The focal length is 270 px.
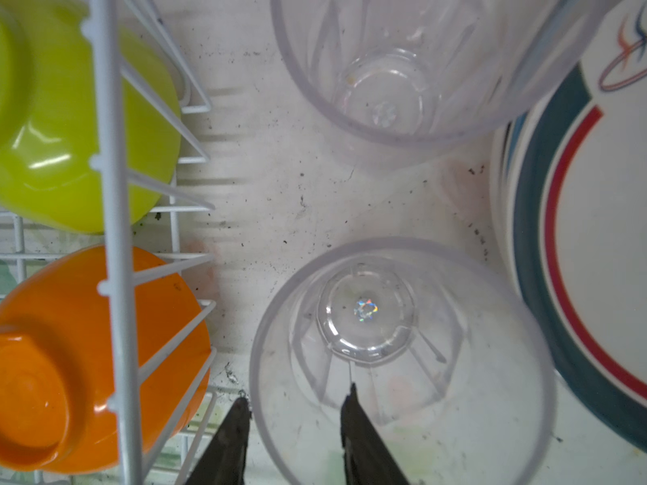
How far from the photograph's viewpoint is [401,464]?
0.379 feet

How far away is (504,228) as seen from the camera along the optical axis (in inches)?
4.48

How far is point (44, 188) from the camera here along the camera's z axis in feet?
0.344

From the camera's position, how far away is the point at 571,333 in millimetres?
117

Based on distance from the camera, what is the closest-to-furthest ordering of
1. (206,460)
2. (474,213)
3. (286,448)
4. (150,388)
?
1. (206,460)
2. (286,448)
3. (150,388)
4. (474,213)

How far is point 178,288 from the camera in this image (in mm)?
139

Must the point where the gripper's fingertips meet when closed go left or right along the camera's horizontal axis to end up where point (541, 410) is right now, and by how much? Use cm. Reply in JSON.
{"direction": "right", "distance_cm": 6.9}

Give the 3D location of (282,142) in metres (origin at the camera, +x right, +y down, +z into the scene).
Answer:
(-0.026, -0.057, 0.168)

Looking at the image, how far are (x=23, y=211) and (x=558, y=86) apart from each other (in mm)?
235

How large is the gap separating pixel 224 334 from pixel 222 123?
5.04 inches

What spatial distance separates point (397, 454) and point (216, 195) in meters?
0.165

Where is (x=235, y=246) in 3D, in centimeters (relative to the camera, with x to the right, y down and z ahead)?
(-5.8, 0.3, 17.1)

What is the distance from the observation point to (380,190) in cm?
16.5

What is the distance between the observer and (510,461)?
0.081m

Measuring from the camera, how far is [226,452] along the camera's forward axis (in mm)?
64

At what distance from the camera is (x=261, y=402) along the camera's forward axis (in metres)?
0.081

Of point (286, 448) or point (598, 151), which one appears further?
point (598, 151)

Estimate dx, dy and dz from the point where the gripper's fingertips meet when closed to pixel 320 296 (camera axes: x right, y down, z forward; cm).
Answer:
(0.8, -2.3, 7.7)

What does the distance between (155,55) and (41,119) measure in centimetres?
6.2

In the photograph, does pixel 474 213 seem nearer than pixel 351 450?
No

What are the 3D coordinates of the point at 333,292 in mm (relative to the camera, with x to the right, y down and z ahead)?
(5, 29, 168)

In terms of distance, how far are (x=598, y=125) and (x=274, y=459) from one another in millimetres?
168

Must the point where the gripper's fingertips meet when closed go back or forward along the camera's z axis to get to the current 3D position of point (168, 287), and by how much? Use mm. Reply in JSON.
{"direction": "forward", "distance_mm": 43}

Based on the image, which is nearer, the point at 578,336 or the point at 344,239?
the point at 578,336

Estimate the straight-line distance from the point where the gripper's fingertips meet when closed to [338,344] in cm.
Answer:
8.0

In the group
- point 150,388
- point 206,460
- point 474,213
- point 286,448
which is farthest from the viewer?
point 474,213

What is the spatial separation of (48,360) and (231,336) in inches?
3.68
